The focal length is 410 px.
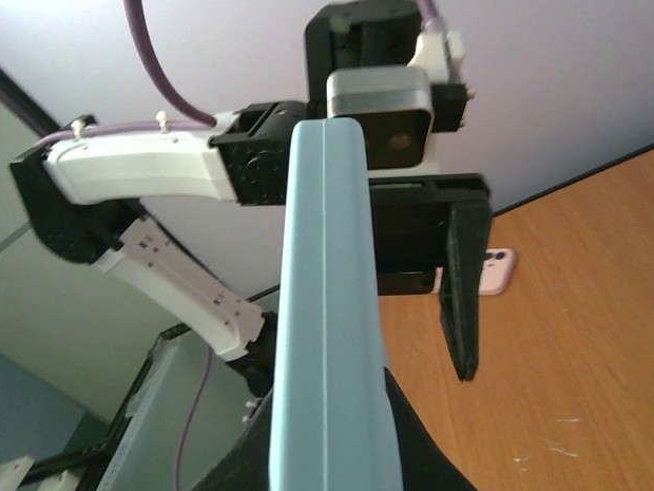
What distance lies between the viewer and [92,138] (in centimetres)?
35.8

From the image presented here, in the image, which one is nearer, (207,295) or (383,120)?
(383,120)

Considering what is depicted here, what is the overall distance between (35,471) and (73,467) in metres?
0.151

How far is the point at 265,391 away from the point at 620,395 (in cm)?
37.9

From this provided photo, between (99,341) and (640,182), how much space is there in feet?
4.319

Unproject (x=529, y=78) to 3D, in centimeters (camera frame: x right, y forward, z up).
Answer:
(29.6, 59.9, 24.4)

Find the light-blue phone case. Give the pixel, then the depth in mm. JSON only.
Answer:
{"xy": [325, 308], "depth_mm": 67}

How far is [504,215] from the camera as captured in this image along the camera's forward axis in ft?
2.100

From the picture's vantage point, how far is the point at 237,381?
28.87 inches

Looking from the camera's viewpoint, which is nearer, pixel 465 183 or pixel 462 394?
pixel 465 183

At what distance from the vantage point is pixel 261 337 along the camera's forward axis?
1.671ft

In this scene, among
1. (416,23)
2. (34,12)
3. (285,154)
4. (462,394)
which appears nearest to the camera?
(416,23)

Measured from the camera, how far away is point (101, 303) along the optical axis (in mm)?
1093

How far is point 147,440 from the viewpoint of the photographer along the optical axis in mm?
764

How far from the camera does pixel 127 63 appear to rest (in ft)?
2.073

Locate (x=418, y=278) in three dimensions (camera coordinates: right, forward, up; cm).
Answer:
(5.1, 23.4, -1.9)

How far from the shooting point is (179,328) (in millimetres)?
1038

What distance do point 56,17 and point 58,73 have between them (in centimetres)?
8.5
